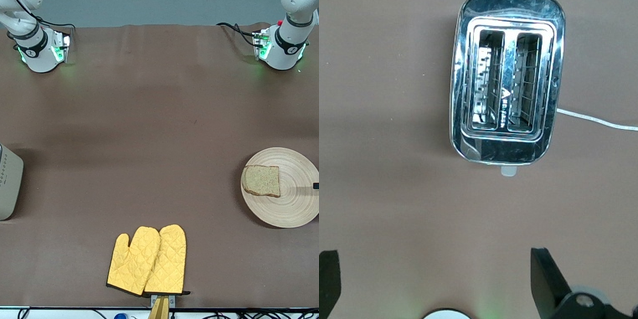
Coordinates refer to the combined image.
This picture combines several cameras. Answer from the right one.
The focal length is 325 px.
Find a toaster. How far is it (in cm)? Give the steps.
Position in the image: (509, 90)
Endpoints: (451, 72), (559, 82)
Apparent span = √((559 - 451)² + (82 - 72)²) = 108 px
True span ≈ 15.6 cm
Depth = focal length × true span / apparent span = 325 × 15.6 / 108 = 46.9 cm
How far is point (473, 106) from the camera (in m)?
0.471
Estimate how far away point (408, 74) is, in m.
0.636
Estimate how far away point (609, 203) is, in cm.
68.4
